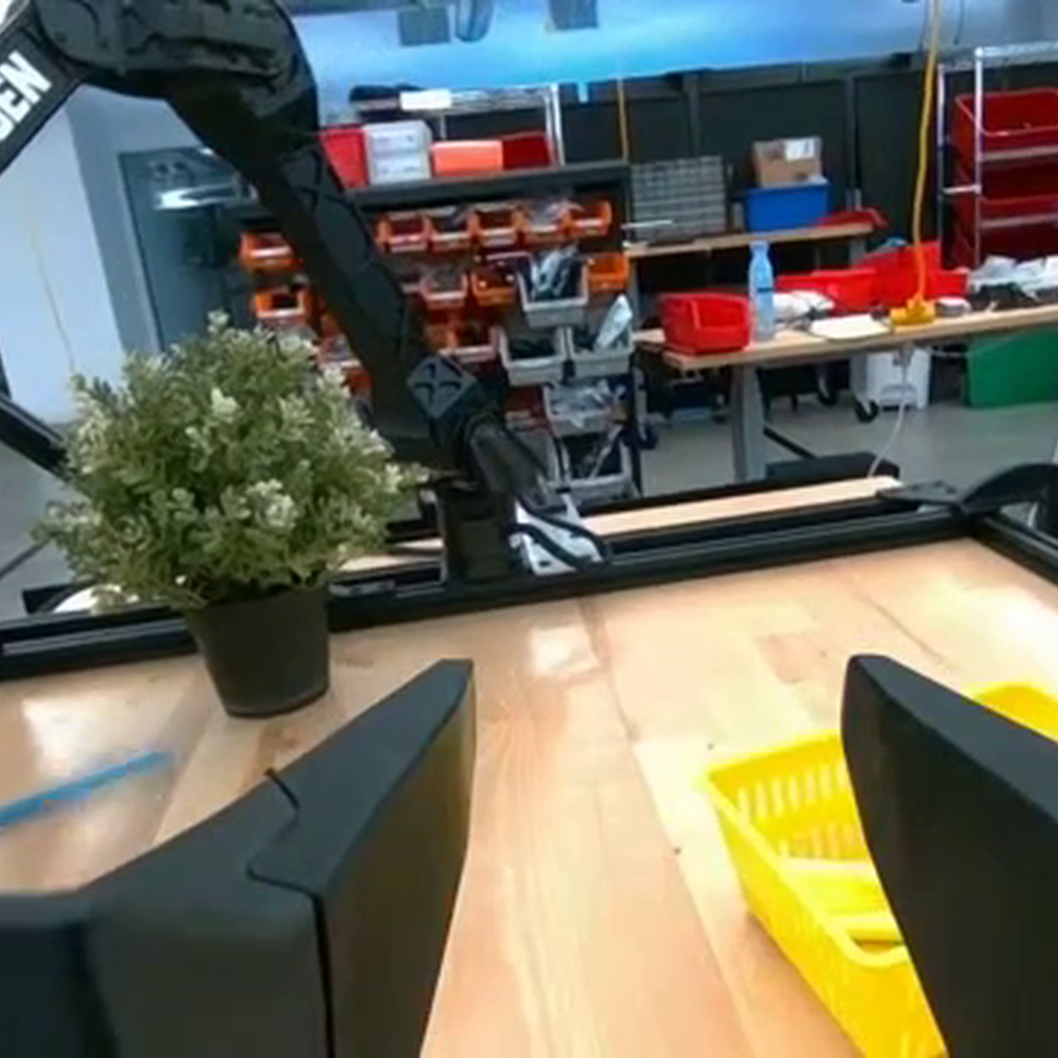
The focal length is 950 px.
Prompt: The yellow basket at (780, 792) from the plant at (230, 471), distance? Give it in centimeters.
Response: 31.4 centimeters

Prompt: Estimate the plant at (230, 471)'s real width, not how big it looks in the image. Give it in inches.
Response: 6.8 inches

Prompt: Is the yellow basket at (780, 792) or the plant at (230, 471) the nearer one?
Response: The yellow basket

